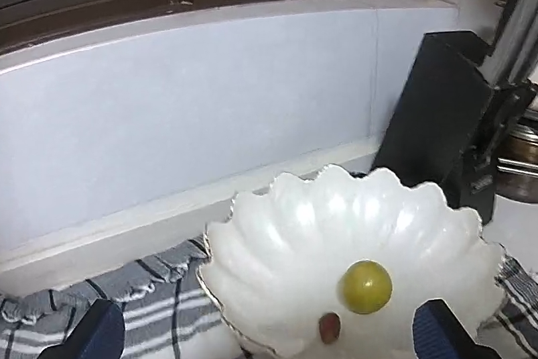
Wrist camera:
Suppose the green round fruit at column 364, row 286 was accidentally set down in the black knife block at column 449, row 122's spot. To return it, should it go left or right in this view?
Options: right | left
left
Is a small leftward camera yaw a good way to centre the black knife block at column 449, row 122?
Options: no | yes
no
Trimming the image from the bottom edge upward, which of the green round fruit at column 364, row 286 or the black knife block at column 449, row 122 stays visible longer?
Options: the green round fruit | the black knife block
the black knife block
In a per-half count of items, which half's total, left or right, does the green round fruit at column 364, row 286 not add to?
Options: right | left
left
